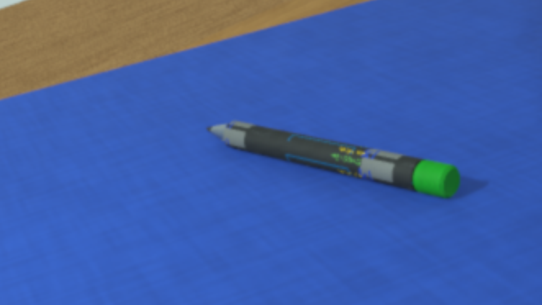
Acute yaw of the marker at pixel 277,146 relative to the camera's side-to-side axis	45°
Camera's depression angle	21°
